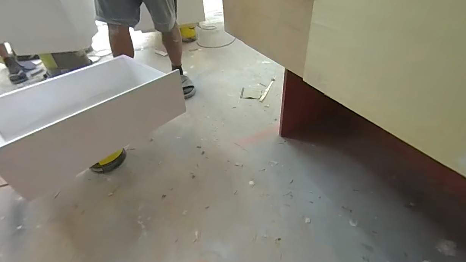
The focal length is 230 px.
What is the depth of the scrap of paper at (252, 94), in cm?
142.1
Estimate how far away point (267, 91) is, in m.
1.468
